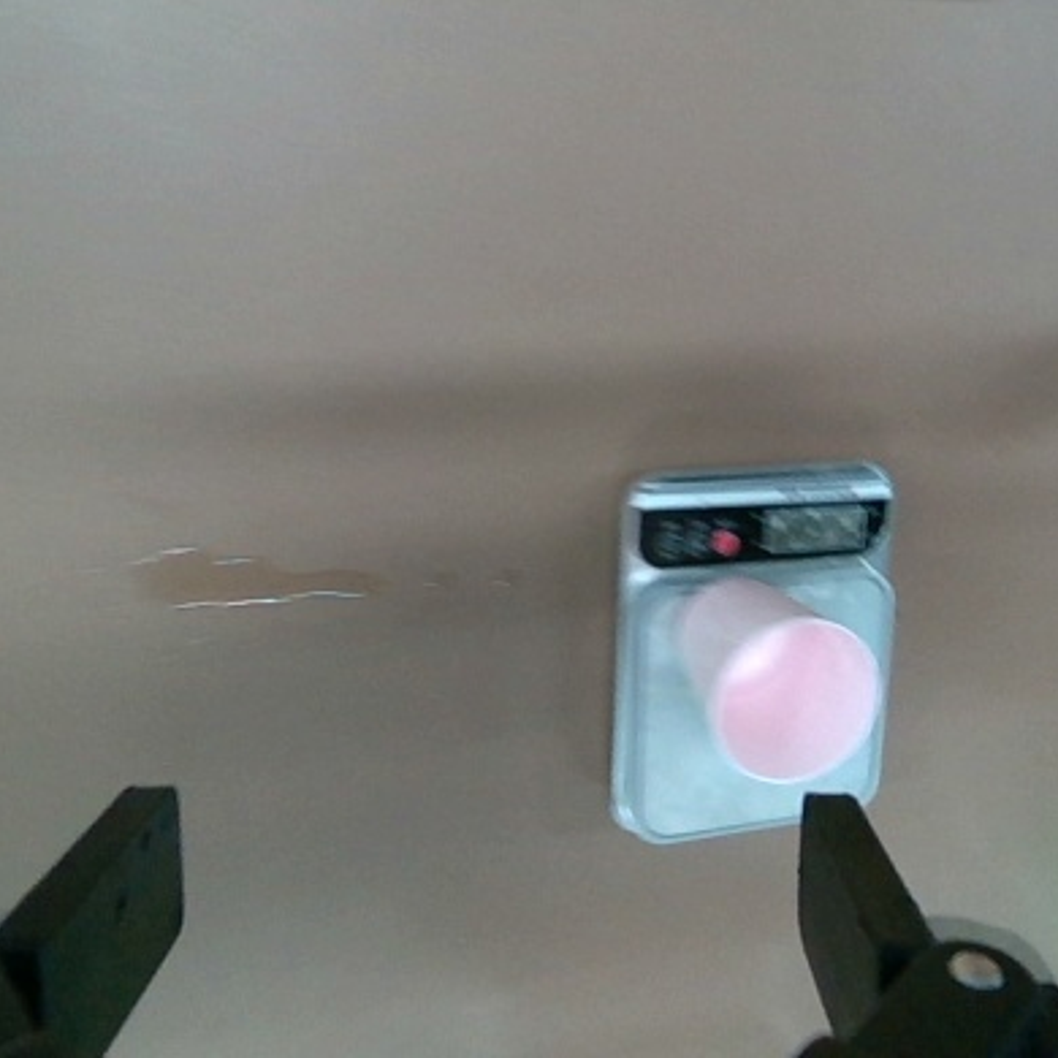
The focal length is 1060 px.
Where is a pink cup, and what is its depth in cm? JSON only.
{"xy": [785, 679], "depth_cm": 45.0}
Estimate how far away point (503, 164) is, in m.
0.480
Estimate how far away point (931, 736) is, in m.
0.624
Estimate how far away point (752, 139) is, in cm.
50.6
